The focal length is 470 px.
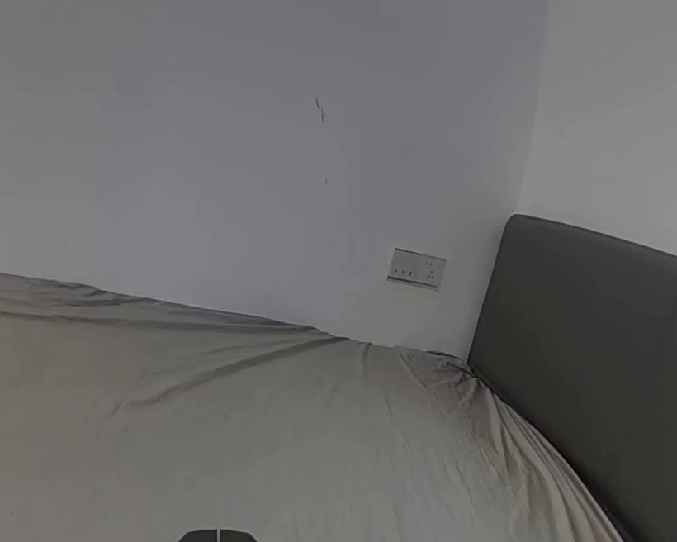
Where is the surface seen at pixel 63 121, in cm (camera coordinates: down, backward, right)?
(-47.1, -118.2, -77.6)

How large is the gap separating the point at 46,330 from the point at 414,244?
1073mm

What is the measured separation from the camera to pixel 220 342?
1150 mm

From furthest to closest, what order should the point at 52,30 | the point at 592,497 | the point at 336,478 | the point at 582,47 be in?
the point at 582,47 > the point at 52,30 > the point at 592,497 > the point at 336,478

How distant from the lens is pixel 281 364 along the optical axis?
3.677 feet

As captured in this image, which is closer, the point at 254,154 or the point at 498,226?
the point at 254,154

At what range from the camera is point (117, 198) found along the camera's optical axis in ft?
4.15

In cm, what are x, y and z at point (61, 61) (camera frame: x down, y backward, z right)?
(-65.7, -114.3, -76.9)

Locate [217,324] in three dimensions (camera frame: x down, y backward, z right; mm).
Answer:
(146, -1264, -334)

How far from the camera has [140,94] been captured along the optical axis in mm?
1217

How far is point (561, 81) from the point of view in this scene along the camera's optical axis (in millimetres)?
1317

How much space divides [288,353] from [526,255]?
73.7cm

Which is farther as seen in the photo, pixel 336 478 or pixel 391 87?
pixel 391 87

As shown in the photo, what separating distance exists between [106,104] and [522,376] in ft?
4.54

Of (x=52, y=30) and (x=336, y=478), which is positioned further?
(x=52, y=30)

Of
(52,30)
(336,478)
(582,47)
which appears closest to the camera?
(336,478)

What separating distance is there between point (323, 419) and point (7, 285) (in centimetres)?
100.5

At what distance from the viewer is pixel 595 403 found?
36.40 inches

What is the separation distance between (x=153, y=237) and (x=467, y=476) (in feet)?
3.45

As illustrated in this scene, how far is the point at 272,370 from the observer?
1071mm

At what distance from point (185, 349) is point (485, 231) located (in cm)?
99.1

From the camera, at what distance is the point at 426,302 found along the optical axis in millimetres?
1510

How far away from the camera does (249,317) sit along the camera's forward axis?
1.40 meters
